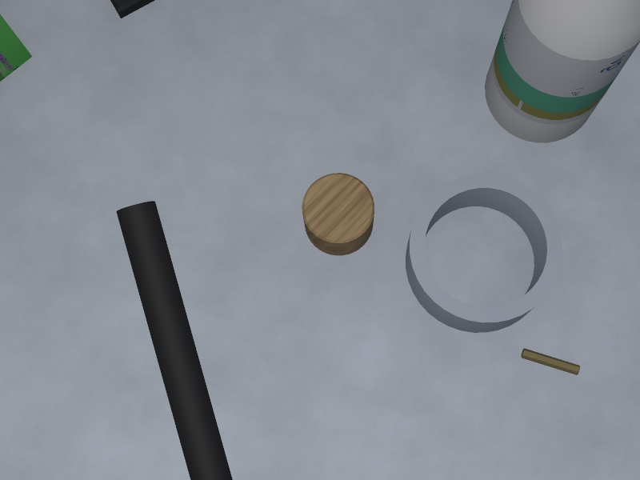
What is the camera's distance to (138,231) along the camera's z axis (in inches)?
22.86

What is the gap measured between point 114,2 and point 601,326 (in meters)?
0.398

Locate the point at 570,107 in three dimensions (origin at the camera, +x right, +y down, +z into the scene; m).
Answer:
(0.154, -0.081, 0.663)

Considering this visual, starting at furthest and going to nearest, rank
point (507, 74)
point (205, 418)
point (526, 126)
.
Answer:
point (526, 126) → point (507, 74) → point (205, 418)

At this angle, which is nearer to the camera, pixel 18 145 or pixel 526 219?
pixel 526 219

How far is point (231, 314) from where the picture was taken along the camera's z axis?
0.714m

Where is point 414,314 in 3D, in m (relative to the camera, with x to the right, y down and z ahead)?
(0.063, 0.049, 0.711)

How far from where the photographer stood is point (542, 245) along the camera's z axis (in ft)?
2.243

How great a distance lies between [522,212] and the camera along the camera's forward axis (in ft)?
2.283

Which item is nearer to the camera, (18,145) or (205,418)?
(205,418)

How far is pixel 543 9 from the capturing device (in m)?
0.560

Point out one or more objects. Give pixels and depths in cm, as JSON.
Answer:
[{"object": "cylinder", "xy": [338, 214], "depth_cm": 68.3}]

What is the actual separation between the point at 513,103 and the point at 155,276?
0.261m

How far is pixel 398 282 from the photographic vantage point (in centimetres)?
71.6

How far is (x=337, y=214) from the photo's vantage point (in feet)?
2.241

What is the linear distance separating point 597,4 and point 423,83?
0.218 metres

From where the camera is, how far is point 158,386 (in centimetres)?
70.5

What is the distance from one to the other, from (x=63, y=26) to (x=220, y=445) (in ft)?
1.118
